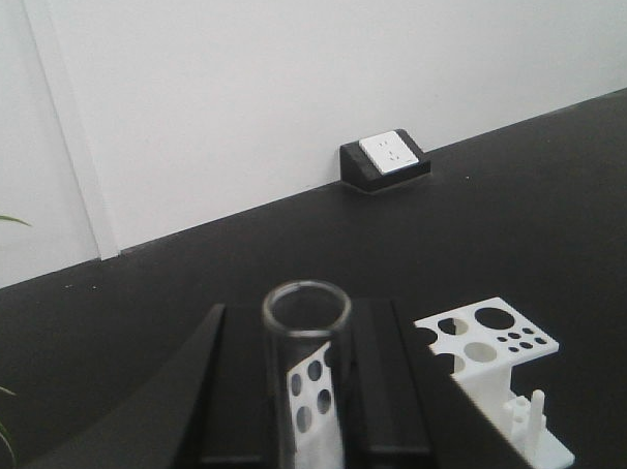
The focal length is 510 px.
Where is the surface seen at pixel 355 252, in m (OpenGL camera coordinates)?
(0.060, -0.026, -0.723)

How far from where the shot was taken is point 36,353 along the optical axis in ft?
1.905

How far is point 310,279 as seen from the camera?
0.671m

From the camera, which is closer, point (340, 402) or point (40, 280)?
point (340, 402)

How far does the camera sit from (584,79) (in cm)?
127.1

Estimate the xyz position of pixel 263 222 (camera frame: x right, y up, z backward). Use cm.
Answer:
(-8.1, 1.9, -83.2)

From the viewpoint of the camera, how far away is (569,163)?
944mm

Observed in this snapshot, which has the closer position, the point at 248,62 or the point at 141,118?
the point at 141,118

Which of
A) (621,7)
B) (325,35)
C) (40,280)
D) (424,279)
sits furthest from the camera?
(621,7)

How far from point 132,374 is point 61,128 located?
35.1 cm

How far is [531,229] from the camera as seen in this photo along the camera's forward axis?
740 mm

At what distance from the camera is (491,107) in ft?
3.697

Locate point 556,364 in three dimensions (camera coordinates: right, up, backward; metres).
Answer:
(0.233, -0.124, -0.504)

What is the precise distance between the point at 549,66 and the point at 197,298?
3.252 feet

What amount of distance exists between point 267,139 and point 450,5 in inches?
17.65

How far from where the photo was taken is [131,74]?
2.302 feet

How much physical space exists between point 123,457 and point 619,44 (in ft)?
5.103

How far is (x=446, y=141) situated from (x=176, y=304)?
2.290 ft

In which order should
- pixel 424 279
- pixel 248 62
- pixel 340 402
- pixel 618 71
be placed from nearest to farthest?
pixel 340 402 < pixel 424 279 < pixel 248 62 < pixel 618 71

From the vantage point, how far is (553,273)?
63.8 centimetres

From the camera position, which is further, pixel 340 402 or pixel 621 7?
pixel 621 7

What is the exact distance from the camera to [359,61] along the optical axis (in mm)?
895

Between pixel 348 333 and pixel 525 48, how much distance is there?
119.1 centimetres
